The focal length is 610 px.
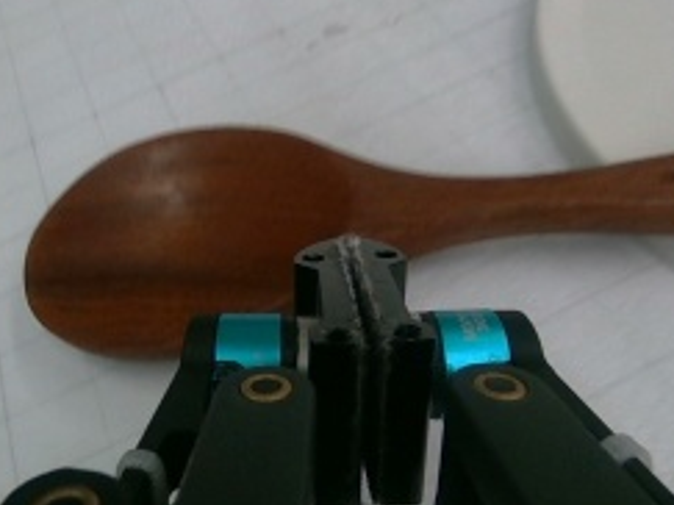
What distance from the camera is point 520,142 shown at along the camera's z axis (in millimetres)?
176

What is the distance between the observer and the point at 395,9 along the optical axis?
215 mm

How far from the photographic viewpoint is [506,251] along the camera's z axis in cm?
15.7

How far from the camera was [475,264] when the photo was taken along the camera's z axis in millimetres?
156

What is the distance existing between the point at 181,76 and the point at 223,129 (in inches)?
2.16

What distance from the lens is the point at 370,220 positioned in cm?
14.2

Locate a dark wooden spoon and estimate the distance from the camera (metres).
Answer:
(195, 234), 0.154 metres

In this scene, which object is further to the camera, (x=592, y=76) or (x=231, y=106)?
(x=231, y=106)

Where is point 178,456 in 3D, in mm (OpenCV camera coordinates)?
(-18, 24, 68)

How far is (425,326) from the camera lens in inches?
2.92

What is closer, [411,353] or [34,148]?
[411,353]

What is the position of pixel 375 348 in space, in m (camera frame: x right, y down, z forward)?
(0.005, 0.012, 0.074)

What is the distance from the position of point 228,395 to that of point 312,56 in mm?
165

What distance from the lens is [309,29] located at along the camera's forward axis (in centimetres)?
21.6

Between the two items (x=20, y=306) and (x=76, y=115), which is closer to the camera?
(x=20, y=306)

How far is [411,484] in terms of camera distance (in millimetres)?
77

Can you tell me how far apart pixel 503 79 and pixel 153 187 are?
110mm

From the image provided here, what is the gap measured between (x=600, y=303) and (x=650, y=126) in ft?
0.159
